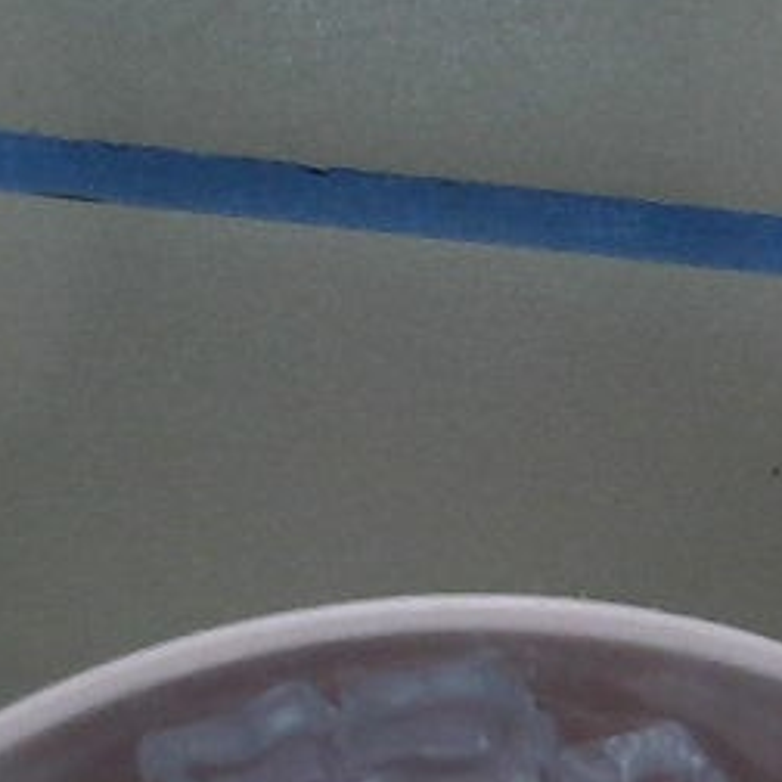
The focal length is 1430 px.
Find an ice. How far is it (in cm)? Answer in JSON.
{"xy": [445, 743], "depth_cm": 17.8}
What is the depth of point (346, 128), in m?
0.240
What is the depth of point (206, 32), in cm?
23.9
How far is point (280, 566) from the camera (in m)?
0.238
